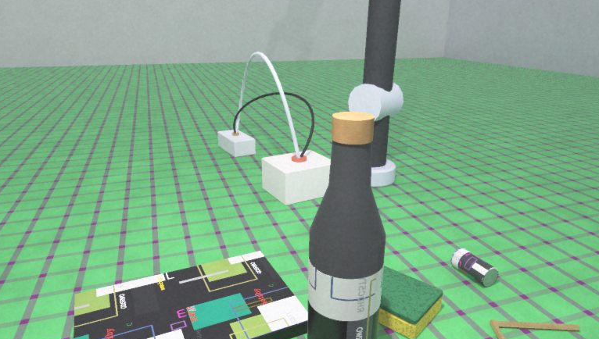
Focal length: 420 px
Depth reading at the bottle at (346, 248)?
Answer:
11.9 inches
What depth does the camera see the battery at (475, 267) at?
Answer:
19.6 inches
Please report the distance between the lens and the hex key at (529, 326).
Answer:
16.8 inches
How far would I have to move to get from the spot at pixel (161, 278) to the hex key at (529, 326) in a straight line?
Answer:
15.6 inches
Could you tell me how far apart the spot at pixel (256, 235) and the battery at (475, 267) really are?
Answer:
11.5 inches
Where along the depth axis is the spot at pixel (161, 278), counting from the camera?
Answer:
19.0 inches
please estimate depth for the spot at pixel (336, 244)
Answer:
12.0 inches
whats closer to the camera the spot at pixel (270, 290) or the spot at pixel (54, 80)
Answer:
the spot at pixel (270, 290)
